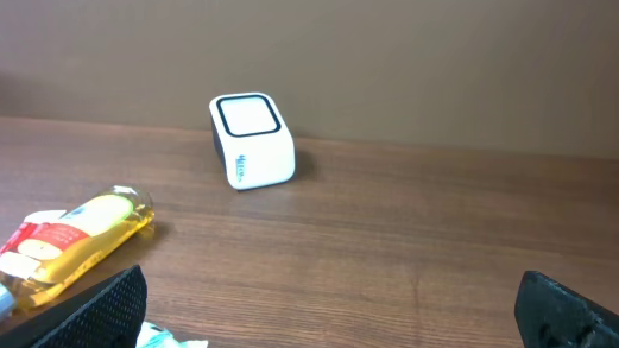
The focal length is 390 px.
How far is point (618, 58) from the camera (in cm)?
53.8
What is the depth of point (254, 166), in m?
0.475
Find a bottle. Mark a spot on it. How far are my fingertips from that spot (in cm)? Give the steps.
Where the fingertips would meet: at (330, 289), depth ≈ 9.5 cm
Bottle: at (45, 261), depth ≈ 30.2 cm
Forward = object depth − fingertip depth = 30.2 − 9.5 = 20.7 cm
Right of the fingertips ≈ -22.6 cm
Down from the fingertips ≈ 5.5 cm
Distance = √(forward² + right² + down²) = √(20.7² + (-22.6)² + 5.5²) = 31.1 cm
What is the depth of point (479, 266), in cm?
37.6
